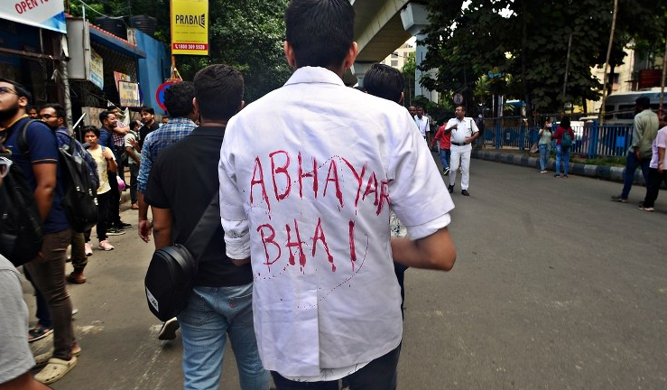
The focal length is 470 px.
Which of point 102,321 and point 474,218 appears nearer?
point 102,321

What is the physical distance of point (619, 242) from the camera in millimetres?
5357

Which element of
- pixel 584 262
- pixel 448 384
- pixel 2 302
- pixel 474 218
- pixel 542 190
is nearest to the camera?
pixel 2 302

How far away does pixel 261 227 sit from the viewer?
1234mm

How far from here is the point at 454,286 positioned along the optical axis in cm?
407

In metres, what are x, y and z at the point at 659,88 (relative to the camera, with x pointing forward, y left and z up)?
(22.34, -15.52, 5.05)

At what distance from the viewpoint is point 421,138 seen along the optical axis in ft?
3.90

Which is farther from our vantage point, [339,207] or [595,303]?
[595,303]

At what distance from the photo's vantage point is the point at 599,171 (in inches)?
446

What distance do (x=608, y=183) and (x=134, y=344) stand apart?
33.8 ft

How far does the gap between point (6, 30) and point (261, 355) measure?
1124 cm

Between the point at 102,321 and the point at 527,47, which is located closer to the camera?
the point at 102,321

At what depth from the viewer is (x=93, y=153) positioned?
18.1 feet

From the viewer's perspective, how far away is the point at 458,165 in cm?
845

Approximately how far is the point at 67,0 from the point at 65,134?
983cm

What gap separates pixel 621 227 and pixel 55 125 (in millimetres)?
6722

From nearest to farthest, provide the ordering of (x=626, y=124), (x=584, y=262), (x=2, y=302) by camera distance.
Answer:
(x=2, y=302) → (x=584, y=262) → (x=626, y=124)

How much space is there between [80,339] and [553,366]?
3090 mm

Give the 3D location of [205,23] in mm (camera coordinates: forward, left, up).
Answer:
(12146, 3314, 4426)

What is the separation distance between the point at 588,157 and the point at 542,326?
11592 millimetres

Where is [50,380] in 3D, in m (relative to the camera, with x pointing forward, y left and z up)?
(2.74, 1.64, -1.07)

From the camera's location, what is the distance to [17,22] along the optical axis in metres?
7.96

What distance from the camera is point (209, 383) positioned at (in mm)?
1843
